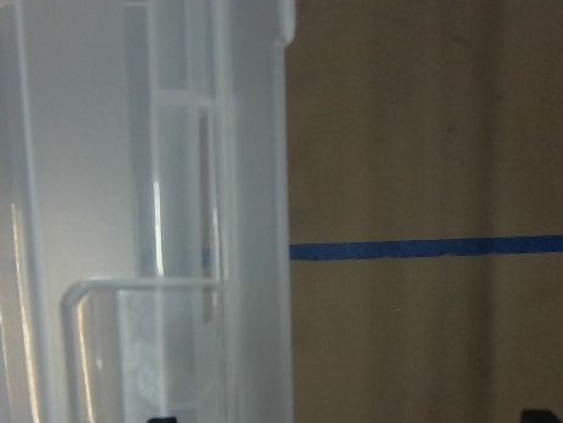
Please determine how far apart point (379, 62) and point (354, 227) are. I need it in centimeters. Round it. Looks like 9 cm.
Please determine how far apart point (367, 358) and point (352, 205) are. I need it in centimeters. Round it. Looks like 9 cm.
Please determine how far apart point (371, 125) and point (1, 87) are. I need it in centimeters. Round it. Looks like 20 cm.
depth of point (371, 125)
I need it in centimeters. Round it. Looks like 31 cm.
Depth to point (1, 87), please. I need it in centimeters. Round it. Somewhere near 30 cm.
